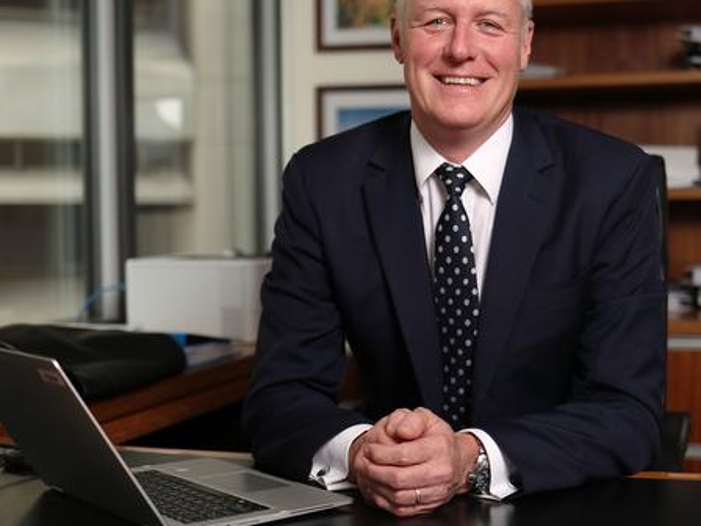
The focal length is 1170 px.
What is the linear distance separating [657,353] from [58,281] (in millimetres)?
1968

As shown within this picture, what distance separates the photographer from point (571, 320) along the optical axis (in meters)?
1.87

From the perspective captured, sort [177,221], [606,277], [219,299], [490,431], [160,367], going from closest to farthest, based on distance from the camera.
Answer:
[490,431]
[606,277]
[160,367]
[219,299]
[177,221]

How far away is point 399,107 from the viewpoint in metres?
4.17

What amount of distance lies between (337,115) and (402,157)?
2.29m

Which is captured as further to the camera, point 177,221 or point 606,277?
point 177,221

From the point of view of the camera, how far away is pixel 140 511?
129cm

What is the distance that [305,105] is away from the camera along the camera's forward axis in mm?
4312

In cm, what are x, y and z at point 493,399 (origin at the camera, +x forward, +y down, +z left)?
(189, 22, -23)

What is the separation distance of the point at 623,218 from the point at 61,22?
6.39ft

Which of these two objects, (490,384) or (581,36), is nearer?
(490,384)

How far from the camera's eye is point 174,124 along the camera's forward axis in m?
3.87

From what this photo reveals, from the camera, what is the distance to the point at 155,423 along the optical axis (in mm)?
2416

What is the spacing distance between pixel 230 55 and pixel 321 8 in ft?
1.25

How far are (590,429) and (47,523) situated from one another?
718 millimetres

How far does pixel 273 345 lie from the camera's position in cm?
188

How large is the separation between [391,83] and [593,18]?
0.77 metres

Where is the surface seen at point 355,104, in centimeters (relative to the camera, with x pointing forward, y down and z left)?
(424, -58, -2)

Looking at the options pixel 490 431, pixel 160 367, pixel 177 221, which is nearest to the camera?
pixel 490 431

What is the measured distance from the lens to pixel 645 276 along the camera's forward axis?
6.16 ft

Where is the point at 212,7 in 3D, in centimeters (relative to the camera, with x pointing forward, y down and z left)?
(418, -91, 49)

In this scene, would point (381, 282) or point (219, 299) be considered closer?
point (381, 282)

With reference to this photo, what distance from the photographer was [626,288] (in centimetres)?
185
